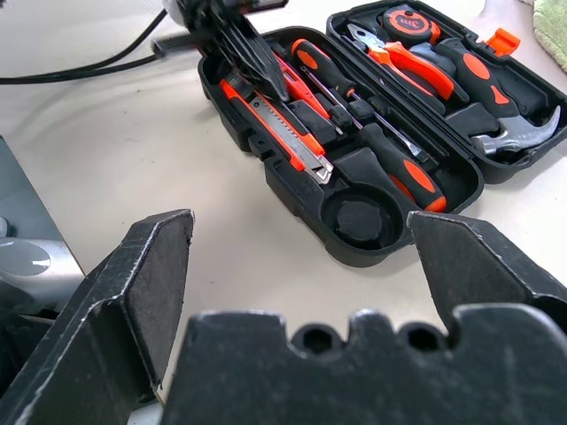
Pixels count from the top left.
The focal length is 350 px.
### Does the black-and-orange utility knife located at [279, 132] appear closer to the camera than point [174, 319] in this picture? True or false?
False

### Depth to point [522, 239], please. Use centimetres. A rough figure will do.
26 cm or so.

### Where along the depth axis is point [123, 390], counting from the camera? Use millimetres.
63 mm.

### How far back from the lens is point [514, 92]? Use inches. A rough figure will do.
Somewhere near 13 in.

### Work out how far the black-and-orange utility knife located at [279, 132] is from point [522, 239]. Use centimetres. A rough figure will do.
It comes to 20 cm.

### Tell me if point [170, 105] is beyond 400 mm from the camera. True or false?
False

